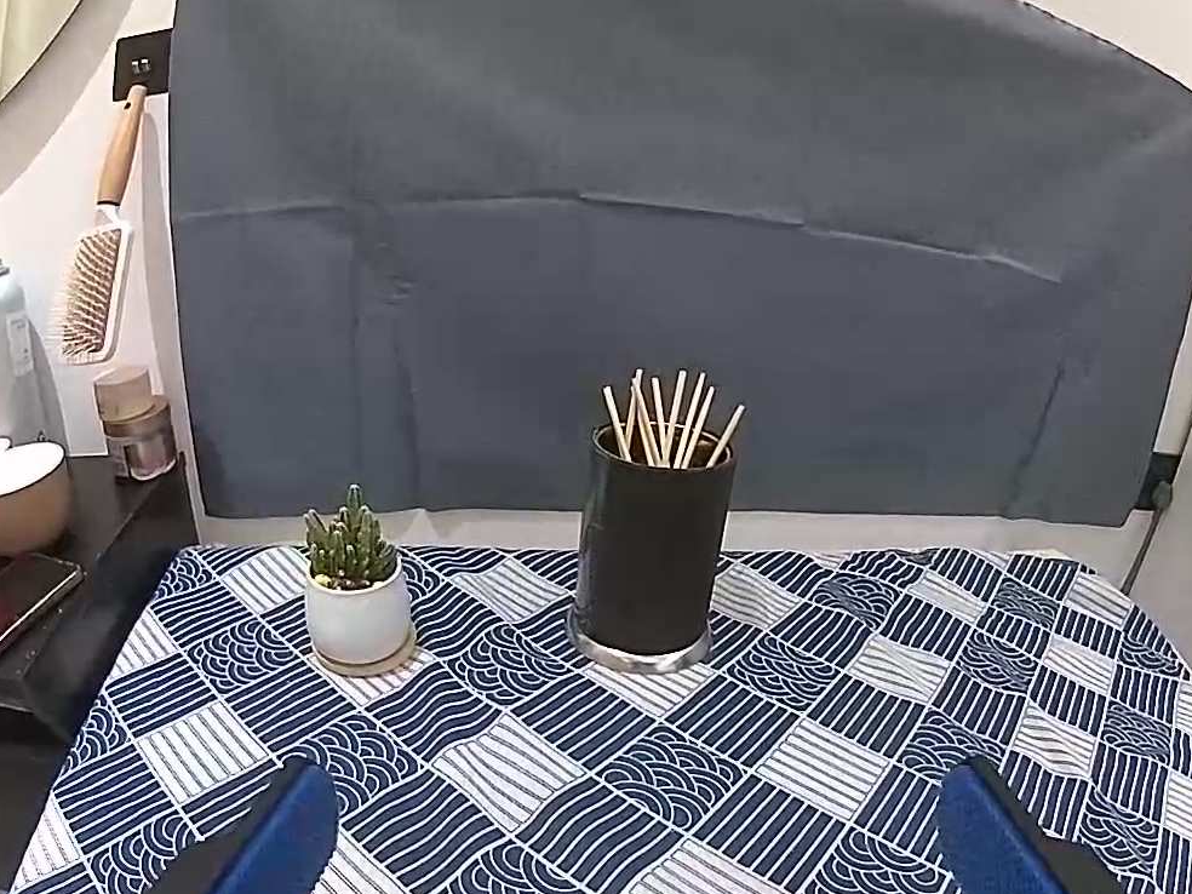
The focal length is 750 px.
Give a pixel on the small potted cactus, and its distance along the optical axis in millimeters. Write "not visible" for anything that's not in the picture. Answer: (355, 582), 499 mm
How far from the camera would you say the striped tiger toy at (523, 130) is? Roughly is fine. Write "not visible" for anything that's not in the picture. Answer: not visible
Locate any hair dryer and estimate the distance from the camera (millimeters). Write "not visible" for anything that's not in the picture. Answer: not visible
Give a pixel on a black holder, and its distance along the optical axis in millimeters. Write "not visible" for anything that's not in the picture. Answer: (652, 561), 523 mm
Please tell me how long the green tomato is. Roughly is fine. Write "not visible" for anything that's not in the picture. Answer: not visible
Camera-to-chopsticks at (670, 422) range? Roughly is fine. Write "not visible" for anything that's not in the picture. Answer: The image puts the chopsticks at (670, 422) at a depth of 570 mm.
